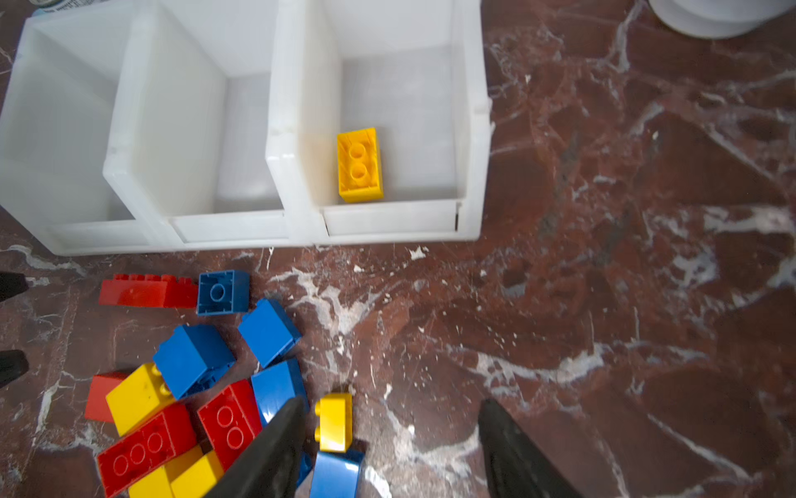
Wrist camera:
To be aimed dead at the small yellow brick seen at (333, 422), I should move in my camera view down.
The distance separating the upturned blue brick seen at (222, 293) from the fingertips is 7.9 in.
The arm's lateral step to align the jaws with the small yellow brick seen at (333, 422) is 1.5 in to the left.
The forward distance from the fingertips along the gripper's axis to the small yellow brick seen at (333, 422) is 2.6 in.
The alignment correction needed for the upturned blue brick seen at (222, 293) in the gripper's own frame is 5.4 in to the left and 1.9 in down.
